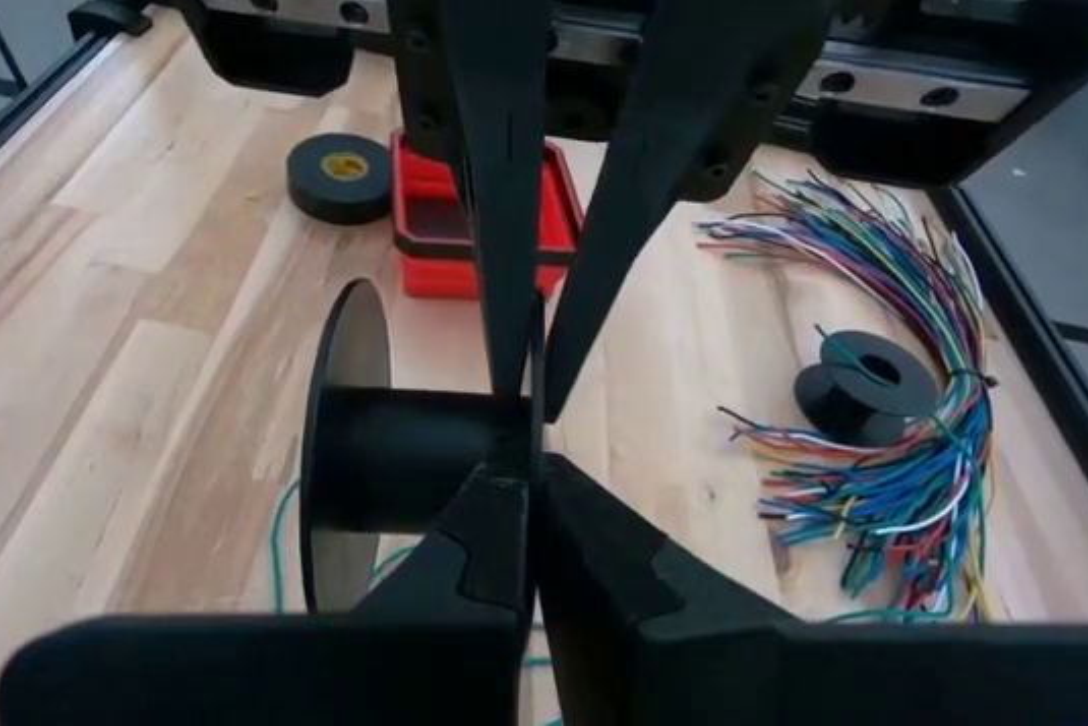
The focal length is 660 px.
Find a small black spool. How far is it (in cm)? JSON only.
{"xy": [859, 403], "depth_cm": 37.0}
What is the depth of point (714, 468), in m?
0.364
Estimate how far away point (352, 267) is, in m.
0.413
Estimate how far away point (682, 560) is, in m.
0.068
